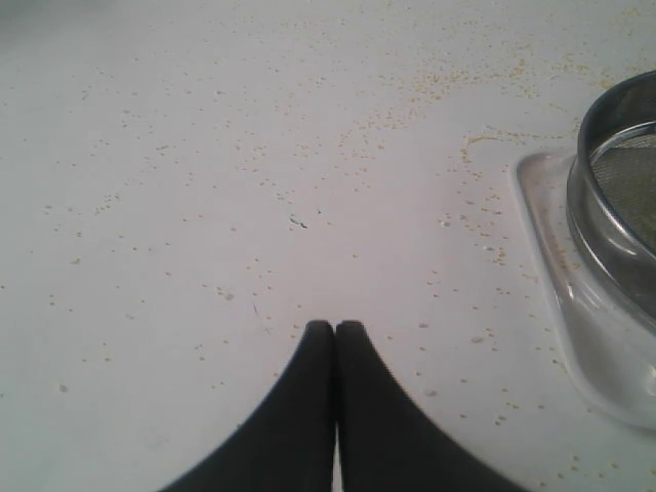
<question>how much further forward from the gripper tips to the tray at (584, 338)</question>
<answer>0.117 meters</answer>
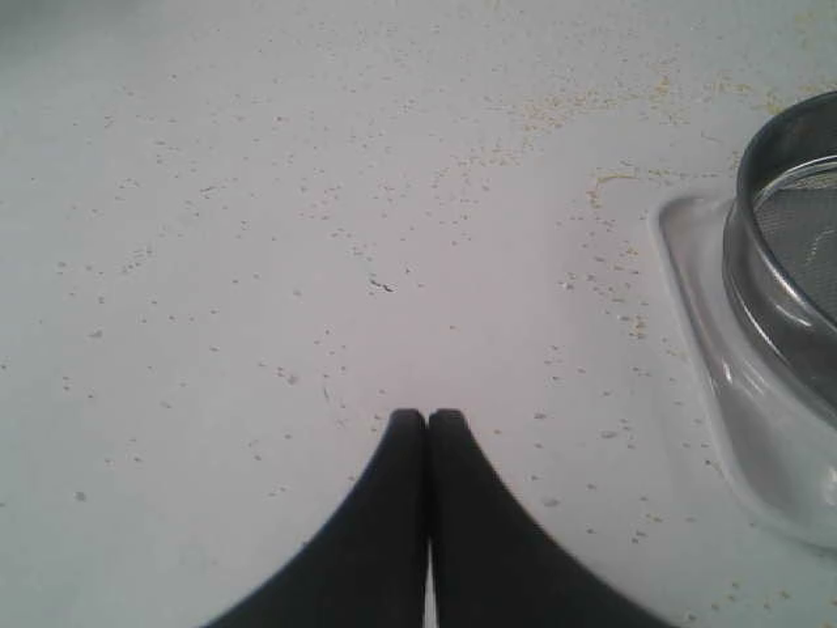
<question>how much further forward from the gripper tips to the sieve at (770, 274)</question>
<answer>0.132 meters</answer>
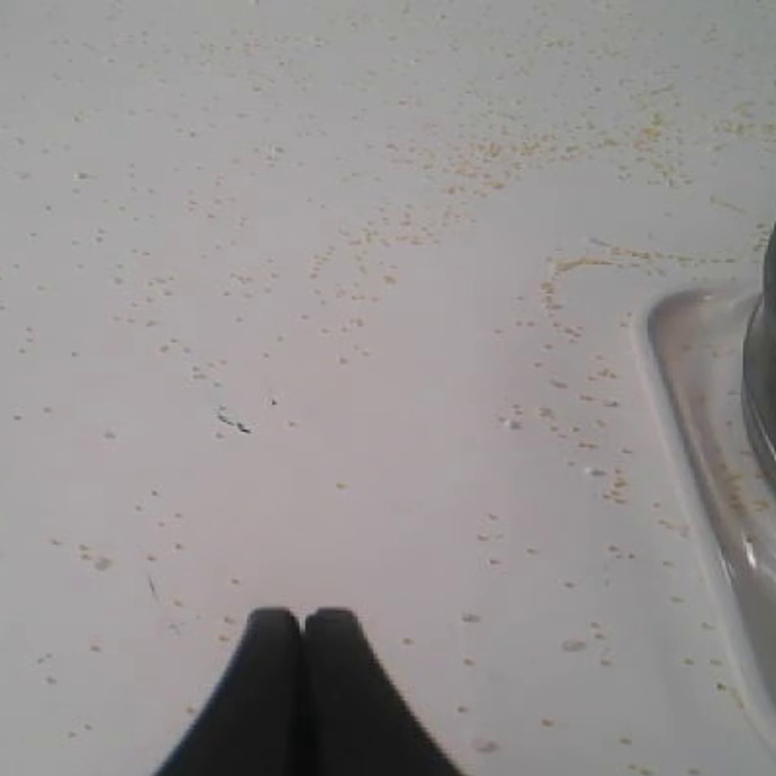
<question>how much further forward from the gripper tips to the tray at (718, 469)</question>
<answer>0.173 meters</answer>
